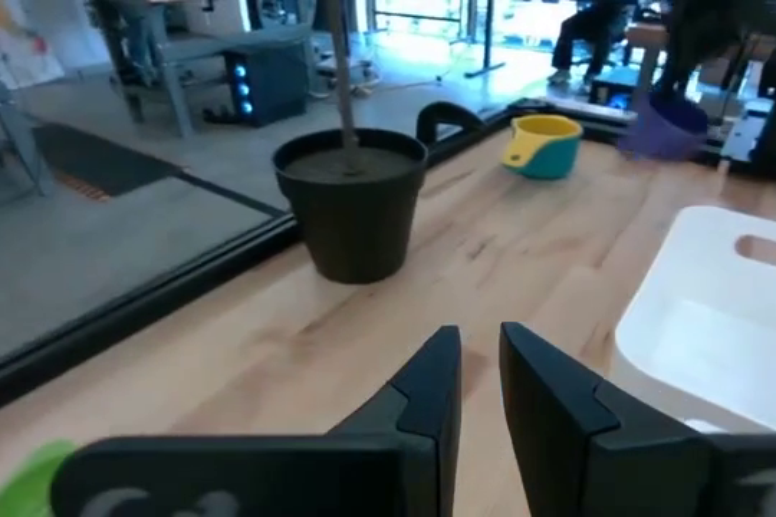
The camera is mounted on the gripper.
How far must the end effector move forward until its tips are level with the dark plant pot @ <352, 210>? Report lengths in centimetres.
23.6 cm
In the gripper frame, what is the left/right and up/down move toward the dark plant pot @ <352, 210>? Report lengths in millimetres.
left 71 mm, down 24 mm
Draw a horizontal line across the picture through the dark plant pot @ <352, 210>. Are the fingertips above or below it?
below
